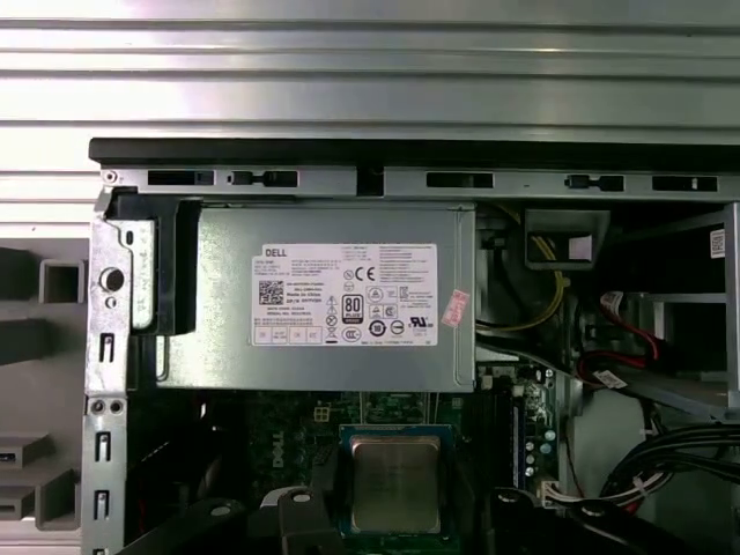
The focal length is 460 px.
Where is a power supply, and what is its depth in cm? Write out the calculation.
Location: (337, 295)
Opposite edges: (196, 294), (472, 297)
Span in pixels = sqrt((472 - 196)^2 + (297 - 294)^2) = 276 px
Actual span ≈ 11.6 cm
Depth = focal length * actual span / span in pixels = 460 * 11.6 / 276 = 19.3 cm
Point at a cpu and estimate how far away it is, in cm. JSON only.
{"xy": [396, 483], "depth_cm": 15.0}
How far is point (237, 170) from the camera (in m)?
0.18
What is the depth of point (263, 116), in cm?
35.4
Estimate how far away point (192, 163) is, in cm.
18.2
